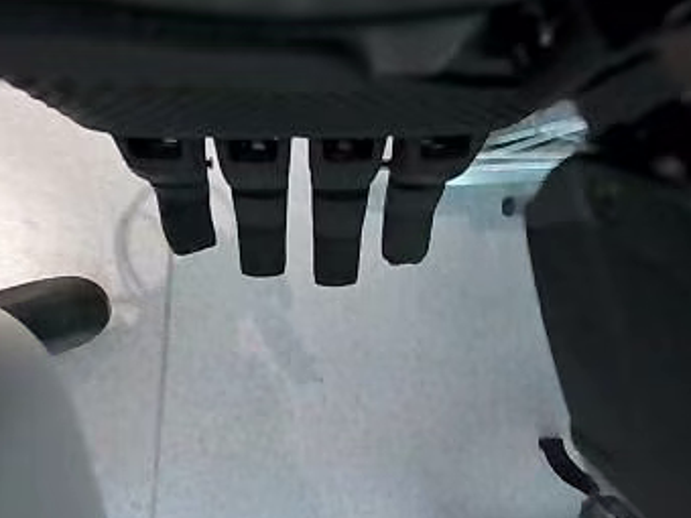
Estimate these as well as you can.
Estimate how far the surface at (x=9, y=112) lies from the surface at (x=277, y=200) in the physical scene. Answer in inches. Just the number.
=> 21.0
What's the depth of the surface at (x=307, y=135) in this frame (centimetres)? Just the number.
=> 7.9
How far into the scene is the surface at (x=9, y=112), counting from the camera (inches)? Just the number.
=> 22.6
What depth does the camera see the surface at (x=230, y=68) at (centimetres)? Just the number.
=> 6.5
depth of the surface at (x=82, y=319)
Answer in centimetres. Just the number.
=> 53.3
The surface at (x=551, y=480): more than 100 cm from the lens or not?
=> No
